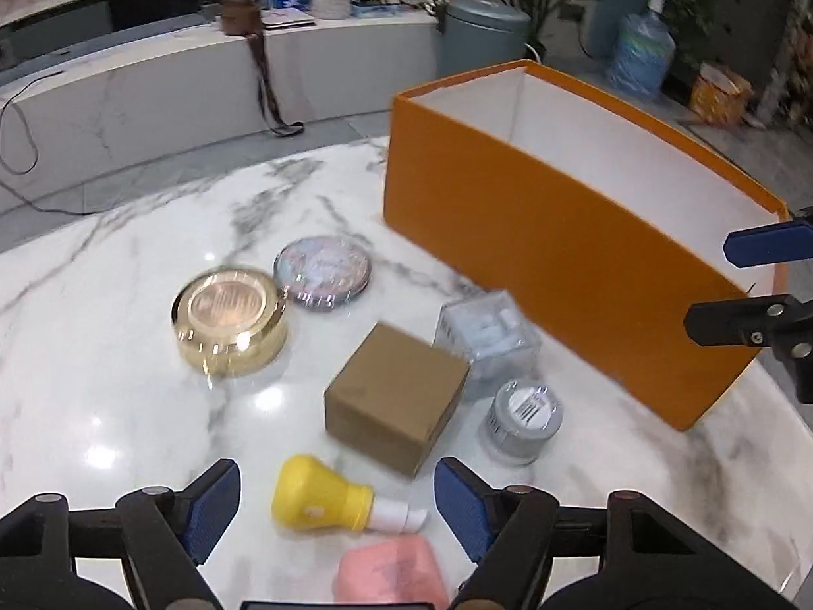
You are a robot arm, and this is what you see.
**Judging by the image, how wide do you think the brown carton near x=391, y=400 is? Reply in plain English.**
Around 0.059m across.

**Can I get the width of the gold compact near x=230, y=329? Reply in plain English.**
I'd put it at 0.070m.

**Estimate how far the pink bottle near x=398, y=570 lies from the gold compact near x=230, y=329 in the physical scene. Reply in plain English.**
Around 0.170m.

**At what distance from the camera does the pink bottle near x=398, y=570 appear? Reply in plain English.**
Around 0.191m.

